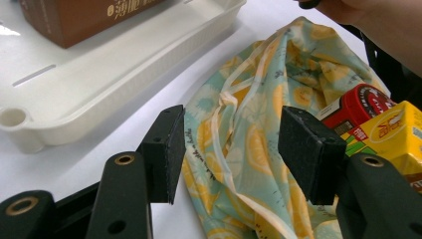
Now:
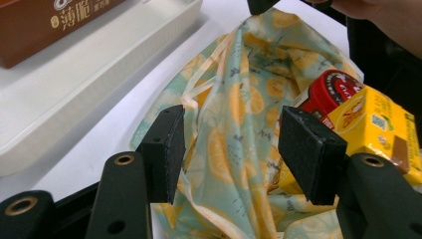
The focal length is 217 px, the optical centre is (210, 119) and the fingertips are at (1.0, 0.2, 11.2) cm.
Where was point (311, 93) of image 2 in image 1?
[342, 103]
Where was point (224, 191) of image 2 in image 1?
[264, 183]
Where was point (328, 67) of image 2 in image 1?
[359, 81]
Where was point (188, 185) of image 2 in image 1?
[229, 173]
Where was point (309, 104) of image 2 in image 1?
[339, 114]
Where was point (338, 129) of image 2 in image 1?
[373, 139]
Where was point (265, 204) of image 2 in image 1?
[301, 199]
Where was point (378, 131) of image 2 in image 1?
[419, 142]
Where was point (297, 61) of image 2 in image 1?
[327, 73]
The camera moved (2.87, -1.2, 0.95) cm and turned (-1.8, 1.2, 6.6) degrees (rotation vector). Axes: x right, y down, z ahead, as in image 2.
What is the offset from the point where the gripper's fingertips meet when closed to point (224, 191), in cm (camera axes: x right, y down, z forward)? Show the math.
Same point in image 1: (264, 183)
Lens distortion: small
Corrected for the turn = (264, 183) rotated by (1.8, -1.2, -6.6) degrees = (265, 169)
Shift in x = 265 - 224 = 41 px
Pixels from centre = 265 - 210 = 55 px
Depth = (focal length * move right - pixels from centre * move ahead) / shift = (217 * 2.87 - 55 * 0.95) / 41 = (622.79 - 52.25) / 41 = 570.54 / 41 = 13.9 cm
Right of the camera = (x - centre x) * depth / focal length = (224 - 210) * 13.9 / 217 = 0.9 cm
Down from the camera = (y - centre y) * depth / focal length = (191 - 119) * 13.9 / 217 = 4.6 cm
Offset = (right, down, depth) - fingertips = (0.9, 4.6, 13.9) - (1.0, 0.2, 11.2) = (-0.1, 4.4, 2.7) cm
Is that point where the fingertips would close? no
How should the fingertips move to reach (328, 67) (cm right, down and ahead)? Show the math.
Same point in image 1: (359, 81)
Lens distortion: small
Corrected for the turn = (359, 81) rotated by (1.8, -1.2, -6.6) degrees = (348, 58)
Shift in x = 348 - 328 = 20 px
Pixels from centre = 348 - 210 = 138 px
Depth = (focal length * move right - pixels from centre * move ahead) / shift = (217 * 2.87 - 138 * 0.95) / 20 = (622.79 - 131.1) / 20 = 491.69 / 20 = 24.6 cm
Right of the camera ≈ 13.5 cm
Down from the camera ≈ -6.0 cm
Offset = (right, down, depth) - fingertips = (13.5, -6.0, 24.6) - (1.0, 0.2, 11.2) = (12.5, -6.2, 13.4) cm
Is that point where the fingertips would close? no
